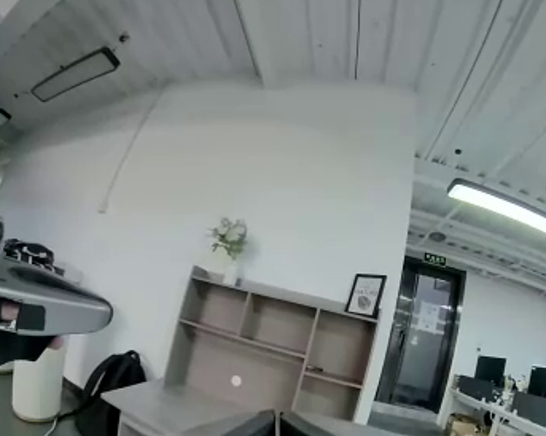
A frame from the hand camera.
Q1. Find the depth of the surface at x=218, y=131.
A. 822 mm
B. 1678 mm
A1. B

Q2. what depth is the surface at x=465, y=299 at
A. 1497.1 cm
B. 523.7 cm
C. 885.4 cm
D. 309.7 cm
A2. D

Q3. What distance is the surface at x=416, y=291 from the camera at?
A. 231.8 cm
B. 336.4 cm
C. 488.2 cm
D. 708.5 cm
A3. B

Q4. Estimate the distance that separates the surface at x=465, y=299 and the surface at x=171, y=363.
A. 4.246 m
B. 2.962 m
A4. A

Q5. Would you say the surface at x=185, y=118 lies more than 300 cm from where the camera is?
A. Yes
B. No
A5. B

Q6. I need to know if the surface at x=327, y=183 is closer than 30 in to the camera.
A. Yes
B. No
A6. B

